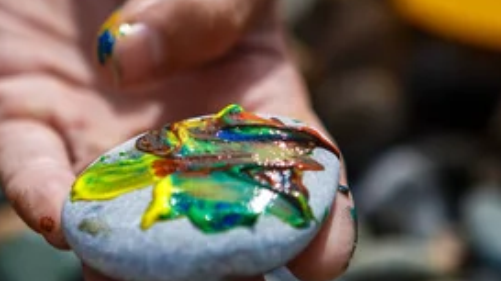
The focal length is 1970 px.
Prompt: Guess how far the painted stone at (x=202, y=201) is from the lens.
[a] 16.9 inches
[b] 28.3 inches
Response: [a] 16.9 inches

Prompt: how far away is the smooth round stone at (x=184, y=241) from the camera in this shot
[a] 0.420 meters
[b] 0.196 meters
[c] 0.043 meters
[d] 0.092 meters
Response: [a] 0.420 meters

